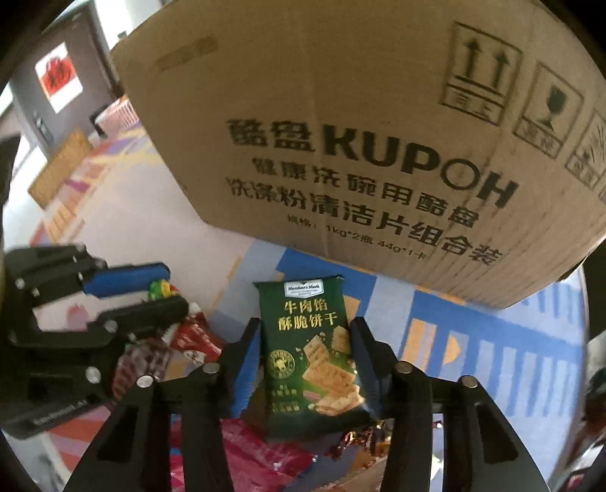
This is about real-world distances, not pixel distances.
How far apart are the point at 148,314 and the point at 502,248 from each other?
0.515ft

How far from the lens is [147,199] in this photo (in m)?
0.202

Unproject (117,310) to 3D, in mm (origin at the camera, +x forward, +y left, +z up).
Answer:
(81, 88, -23)

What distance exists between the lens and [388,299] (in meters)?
0.126

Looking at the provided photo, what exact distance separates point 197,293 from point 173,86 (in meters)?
0.122

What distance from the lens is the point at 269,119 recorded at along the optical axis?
6.2cm

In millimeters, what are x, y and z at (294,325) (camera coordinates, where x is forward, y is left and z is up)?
(107, 6, -31)

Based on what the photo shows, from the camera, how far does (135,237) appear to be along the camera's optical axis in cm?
17.6

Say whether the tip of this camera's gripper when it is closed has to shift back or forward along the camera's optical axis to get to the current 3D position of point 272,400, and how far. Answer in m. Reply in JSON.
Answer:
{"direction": "back", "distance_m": 0.042}

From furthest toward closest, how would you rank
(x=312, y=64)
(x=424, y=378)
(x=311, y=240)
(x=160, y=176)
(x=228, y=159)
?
(x=160, y=176) > (x=311, y=240) > (x=228, y=159) > (x=424, y=378) > (x=312, y=64)

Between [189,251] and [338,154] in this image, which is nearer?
[338,154]

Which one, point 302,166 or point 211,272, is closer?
point 302,166

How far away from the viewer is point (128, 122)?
371 millimetres

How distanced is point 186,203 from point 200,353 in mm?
140

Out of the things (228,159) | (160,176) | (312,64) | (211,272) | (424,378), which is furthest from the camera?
(160,176)

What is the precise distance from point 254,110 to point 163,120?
0.049 metres

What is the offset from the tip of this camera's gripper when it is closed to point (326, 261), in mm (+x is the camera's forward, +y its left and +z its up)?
(11, -11, 36)

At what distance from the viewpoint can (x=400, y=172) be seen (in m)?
0.062

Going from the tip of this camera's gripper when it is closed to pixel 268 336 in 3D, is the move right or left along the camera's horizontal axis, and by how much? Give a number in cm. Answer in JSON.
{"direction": "left", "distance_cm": 1.9}

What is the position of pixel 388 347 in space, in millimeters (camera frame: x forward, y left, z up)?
(85, -33, -35)

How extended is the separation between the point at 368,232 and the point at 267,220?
0.054m

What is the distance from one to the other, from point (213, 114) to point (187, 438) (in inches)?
3.94

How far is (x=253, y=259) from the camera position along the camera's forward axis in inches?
5.85

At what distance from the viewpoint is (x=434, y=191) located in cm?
6.2

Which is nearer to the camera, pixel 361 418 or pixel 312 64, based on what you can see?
pixel 312 64

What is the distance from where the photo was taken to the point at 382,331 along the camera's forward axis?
0.117 metres

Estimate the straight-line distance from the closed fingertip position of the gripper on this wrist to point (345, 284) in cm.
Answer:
3.2
